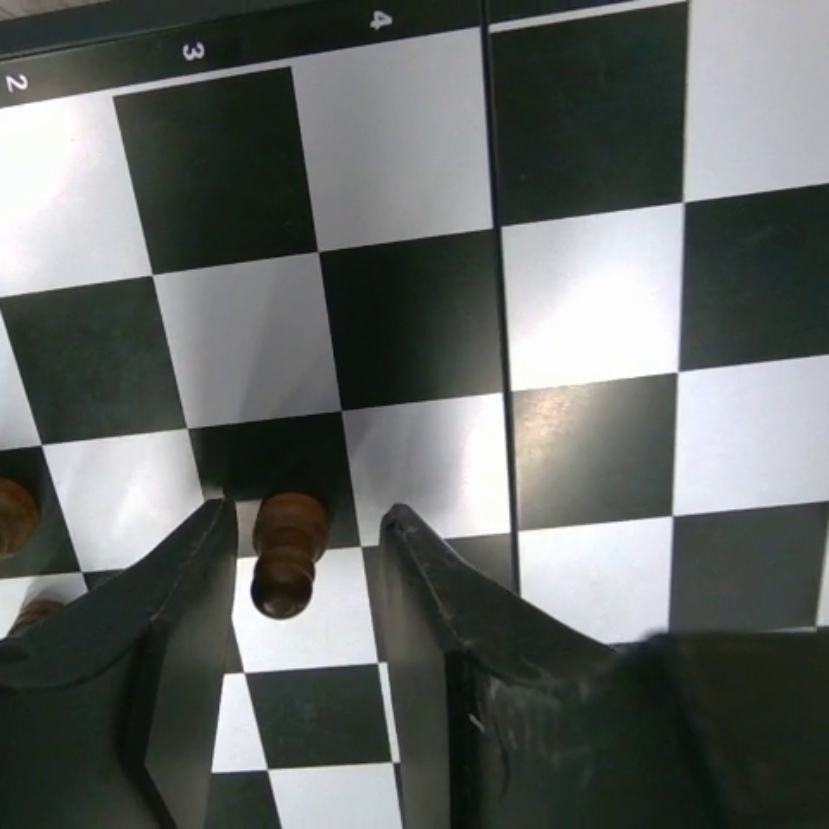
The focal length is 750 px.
Could you work out how far sideways the hand needs to shift to line up with the checkered board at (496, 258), in inches?
Answer: 1.4 inches to the right
fingertips to the checkered board, forward component along the approach axis only, in inches?
Answer: 1.1 inches
